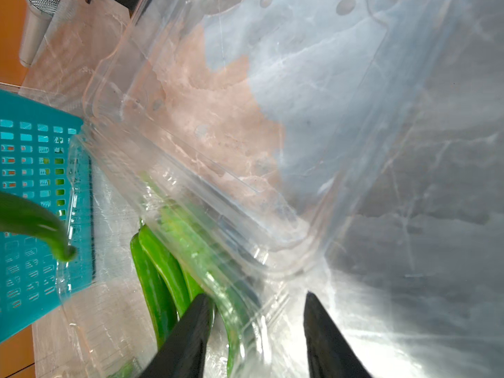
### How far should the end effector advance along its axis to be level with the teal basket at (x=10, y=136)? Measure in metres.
Looks like 0.15m.

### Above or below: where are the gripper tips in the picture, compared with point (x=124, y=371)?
In the picture, the gripper tips are above point (x=124, y=371).

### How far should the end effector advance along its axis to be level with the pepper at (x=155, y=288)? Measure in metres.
Looks like 0.05m.

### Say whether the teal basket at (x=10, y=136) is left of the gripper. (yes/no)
yes

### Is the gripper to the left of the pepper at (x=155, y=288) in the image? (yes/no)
no

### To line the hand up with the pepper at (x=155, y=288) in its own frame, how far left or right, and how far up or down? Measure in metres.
Move 0.07m left and 0.05m down.

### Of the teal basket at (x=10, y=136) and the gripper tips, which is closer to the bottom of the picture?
The gripper tips are closer to the bottom edge than the teal basket at (x=10, y=136).

